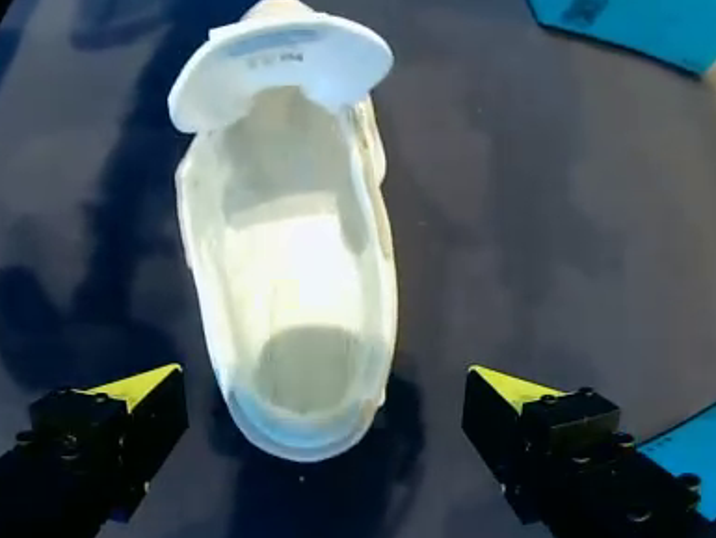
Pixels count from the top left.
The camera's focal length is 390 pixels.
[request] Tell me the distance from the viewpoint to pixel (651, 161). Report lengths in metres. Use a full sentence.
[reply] Looking through the camera, pixel (651, 161) is about 0.301m away.
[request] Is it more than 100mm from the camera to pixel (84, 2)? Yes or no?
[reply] yes
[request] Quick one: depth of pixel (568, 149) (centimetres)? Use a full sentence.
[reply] Pixel (568, 149) lies at roughly 28.9cm from the camera.
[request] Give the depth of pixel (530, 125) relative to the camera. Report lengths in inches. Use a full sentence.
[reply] Pixel (530, 125) lies at roughly 11.4in from the camera.
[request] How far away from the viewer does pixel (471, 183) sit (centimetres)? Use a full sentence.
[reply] Pixel (471, 183) is at a depth of 27.5cm.
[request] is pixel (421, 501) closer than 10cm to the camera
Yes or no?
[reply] no
